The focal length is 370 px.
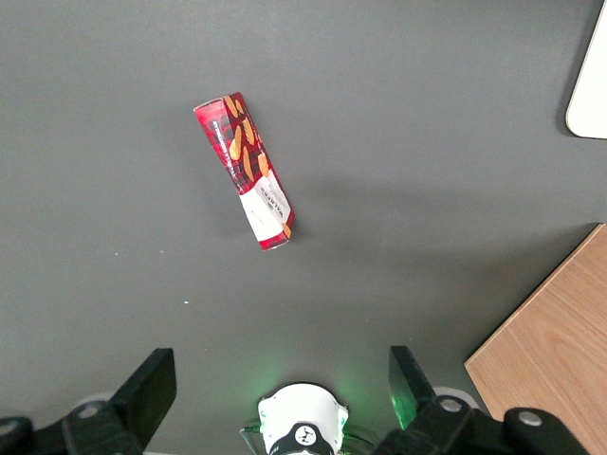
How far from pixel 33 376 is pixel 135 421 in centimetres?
87.2

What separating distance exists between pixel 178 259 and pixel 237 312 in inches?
5.80

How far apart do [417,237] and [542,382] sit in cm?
28.5

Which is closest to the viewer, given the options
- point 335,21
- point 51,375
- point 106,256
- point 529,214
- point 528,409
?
point 528,409

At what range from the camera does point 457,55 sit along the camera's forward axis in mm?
517

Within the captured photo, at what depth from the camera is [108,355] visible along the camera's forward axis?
2.444 ft

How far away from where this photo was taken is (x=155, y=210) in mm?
621

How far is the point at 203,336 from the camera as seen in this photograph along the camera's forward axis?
0.718 metres

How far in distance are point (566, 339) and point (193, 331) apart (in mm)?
635

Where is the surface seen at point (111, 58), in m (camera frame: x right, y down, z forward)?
(-0.283, -0.254, 0.532)

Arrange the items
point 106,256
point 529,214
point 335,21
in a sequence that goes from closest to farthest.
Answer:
point 335,21 < point 529,214 < point 106,256

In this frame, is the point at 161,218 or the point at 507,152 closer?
the point at 507,152

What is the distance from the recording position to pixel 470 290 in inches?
26.10

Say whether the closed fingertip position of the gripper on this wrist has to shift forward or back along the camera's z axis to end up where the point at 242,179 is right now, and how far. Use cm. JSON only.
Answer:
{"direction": "forward", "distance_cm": 32.1}

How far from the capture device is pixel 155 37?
0.519 meters

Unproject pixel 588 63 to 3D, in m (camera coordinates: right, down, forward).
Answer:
(0.392, -0.234, 0.509)

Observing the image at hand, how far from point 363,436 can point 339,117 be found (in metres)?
0.684

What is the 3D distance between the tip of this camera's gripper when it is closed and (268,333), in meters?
0.569

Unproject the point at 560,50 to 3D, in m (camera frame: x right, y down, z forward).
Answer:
(0.354, -0.254, 0.511)

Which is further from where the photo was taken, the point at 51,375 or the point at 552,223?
the point at 51,375

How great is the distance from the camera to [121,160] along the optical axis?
58.9 centimetres

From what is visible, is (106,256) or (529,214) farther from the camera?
(106,256)

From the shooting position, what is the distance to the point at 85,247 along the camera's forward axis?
2.138 ft

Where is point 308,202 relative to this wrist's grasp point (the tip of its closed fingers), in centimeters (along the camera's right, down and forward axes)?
(1.6, -10.2, 44.4)

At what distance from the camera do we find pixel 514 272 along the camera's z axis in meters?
0.646

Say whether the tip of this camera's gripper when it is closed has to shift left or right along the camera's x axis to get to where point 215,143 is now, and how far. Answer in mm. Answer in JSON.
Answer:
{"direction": "left", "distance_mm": 103}

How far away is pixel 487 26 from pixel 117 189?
2.006ft
